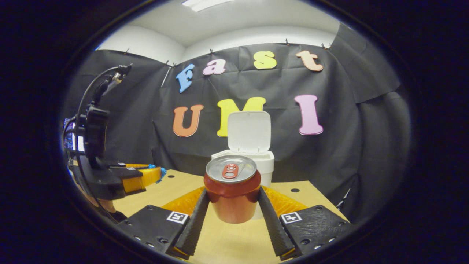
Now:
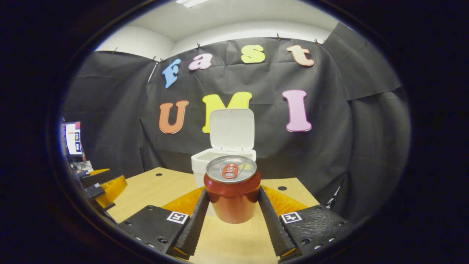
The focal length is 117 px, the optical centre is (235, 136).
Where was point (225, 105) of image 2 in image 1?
[240, 110]
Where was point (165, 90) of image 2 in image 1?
[179, 94]
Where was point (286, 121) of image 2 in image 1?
[299, 124]
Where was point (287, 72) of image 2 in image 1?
[298, 77]
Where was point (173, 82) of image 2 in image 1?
[187, 86]
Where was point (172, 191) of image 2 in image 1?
[184, 192]
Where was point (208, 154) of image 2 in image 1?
[226, 154]
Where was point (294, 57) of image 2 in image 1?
[304, 62]
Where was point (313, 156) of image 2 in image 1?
[324, 159]
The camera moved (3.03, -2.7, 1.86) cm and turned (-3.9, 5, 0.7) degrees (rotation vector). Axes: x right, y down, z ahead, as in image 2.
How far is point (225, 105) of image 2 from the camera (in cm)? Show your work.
Same point in image 1: (240, 110)
Lens distortion: too large to triangulate
Estimated depth: about 76.7 cm
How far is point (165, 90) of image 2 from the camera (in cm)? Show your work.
Same point in image 1: (179, 94)
Lens distortion: too large to triangulate
Estimated depth: about 88.2 cm
